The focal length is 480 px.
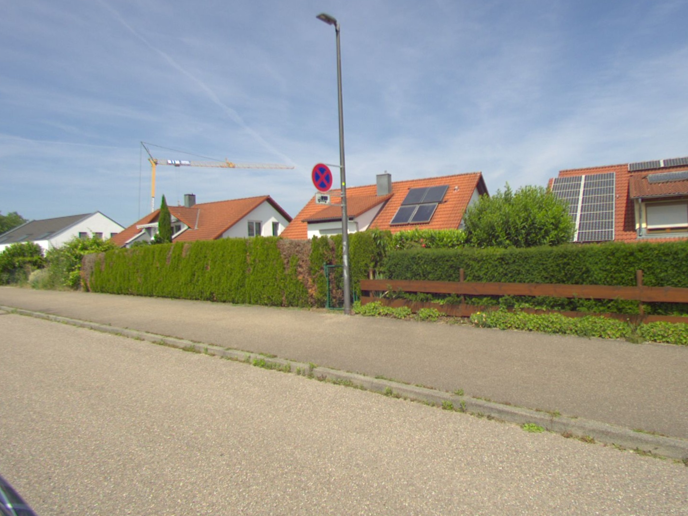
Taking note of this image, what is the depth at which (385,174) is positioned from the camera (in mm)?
29988

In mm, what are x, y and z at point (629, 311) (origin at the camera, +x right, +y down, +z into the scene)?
(4158, 758, 6670)

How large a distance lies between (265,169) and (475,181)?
177 feet

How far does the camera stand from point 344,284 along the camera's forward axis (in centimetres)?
1231

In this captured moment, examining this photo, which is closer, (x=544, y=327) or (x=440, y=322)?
(x=544, y=327)

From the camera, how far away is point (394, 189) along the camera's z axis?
3048cm

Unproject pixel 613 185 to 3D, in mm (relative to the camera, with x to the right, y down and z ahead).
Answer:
(13172, -3416, 22344)

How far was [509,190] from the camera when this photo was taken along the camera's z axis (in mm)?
10526

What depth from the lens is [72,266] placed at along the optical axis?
76.1ft

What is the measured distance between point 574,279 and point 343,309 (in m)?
5.93

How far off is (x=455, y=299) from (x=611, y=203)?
16.3m

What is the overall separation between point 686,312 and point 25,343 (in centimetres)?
1123

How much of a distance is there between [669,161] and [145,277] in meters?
24.3

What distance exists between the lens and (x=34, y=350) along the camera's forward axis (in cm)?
878

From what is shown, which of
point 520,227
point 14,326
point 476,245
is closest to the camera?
point 520,227

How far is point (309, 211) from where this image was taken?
32.4 m

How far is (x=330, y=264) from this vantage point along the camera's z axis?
11.4m

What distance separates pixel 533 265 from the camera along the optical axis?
771 centimetres

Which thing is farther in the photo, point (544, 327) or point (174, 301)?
point (174, 301)

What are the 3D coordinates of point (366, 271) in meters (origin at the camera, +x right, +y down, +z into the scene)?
(0.49, 0.28, 10.31)

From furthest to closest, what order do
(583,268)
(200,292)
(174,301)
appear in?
(174,301)
(200,292)
(583,268)

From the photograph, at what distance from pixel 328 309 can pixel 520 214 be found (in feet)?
15.6

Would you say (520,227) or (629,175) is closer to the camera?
(520,227)
